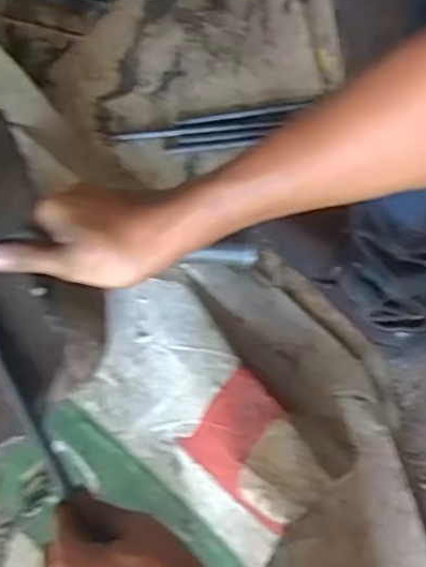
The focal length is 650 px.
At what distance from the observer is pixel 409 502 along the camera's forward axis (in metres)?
0.66

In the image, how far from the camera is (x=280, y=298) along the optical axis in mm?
733

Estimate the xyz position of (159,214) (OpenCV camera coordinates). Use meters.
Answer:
(-0.033, -0.043, 0.406)

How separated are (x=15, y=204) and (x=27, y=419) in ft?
0.56

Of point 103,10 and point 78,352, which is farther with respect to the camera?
point 103,10

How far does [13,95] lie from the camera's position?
0.80 m

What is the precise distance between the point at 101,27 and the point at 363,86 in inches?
25.86

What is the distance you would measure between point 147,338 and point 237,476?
0.18m

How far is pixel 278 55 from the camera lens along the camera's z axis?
0.85 metres

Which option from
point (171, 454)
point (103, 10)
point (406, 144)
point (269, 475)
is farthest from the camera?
point (103, 10)

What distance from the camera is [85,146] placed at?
822 mm

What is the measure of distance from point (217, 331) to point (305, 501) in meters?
0.19

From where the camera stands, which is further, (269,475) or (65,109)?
(65,109)

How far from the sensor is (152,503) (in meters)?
0.67

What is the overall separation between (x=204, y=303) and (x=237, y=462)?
6.62 inches

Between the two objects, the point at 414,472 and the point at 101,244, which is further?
the point at 414,472

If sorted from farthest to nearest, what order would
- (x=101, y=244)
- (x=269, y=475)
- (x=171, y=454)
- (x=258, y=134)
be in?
(x=258, y=134), (x=171, y=454), (x=269, y=475), (x=101, y=244)

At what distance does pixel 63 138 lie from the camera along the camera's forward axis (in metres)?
0.82

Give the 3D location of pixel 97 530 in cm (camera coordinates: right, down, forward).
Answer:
(-7.4, 15.8, 45.0)

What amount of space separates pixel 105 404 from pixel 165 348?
86 millimetres

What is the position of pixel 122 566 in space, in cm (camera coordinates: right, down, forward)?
(-5.0, 16.0, 39.7)

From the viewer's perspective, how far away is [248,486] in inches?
24.59

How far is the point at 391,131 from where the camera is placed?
0.33 m
